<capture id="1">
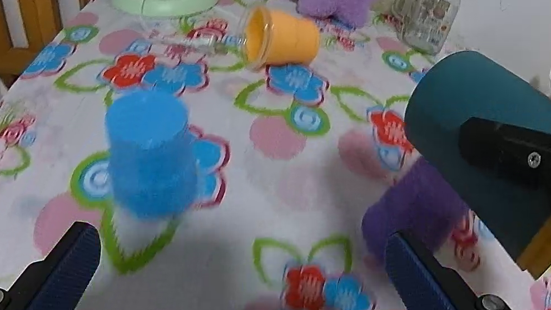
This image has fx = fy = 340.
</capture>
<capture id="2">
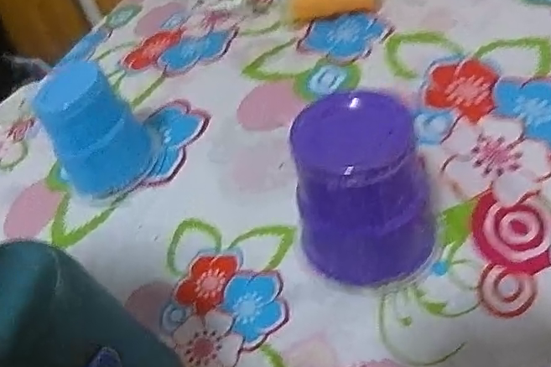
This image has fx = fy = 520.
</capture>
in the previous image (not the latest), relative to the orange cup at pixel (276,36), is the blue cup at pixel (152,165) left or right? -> left
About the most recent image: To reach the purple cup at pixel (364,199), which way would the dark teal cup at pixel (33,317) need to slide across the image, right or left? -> right
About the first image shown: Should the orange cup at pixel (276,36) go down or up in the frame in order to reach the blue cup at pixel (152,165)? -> down
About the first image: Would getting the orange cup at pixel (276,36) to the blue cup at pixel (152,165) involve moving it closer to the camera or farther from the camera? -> closer
